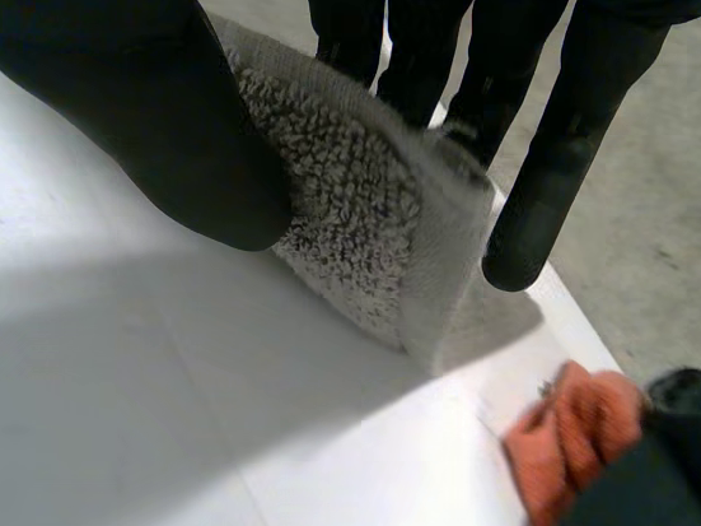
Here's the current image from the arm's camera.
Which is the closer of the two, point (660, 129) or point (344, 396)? Point (344, 396)
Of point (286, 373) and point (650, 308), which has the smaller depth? Point (286, 373)
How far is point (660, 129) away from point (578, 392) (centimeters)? 40.3 cm
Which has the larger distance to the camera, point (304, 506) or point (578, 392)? Point (578, 392)
